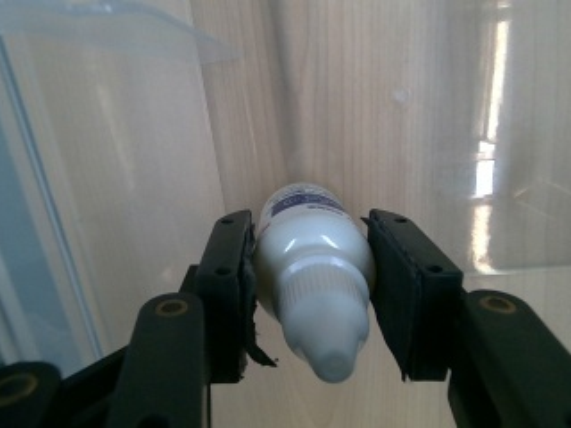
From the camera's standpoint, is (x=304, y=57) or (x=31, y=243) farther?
(x=31, y=243)

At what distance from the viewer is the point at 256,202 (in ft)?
0.497

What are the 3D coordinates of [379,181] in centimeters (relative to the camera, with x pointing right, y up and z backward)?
(3.5, 1.2, -14.7)

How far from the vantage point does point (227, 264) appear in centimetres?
7.6

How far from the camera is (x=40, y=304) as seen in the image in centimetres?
17.3

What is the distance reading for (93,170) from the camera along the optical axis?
5.94 inches

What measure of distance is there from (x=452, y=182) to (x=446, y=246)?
0.026m

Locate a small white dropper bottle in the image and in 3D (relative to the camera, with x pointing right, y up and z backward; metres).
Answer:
(314, 286), at (0.005, -0.013, -0.072)

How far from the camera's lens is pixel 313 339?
0.220ft

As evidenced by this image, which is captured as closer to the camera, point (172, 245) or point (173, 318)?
point (173, 318)

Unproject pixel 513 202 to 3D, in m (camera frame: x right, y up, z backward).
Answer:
(0.086, 0.004, -0.147)

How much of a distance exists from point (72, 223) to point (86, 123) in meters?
0.043

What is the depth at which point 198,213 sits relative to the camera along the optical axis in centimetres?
15.5

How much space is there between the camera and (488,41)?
0.425 ft

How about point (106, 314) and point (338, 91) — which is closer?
point (338, 91)

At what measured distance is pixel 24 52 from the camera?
0.451 feet

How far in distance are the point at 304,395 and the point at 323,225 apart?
13.0 cm

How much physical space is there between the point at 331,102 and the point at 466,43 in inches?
1.90
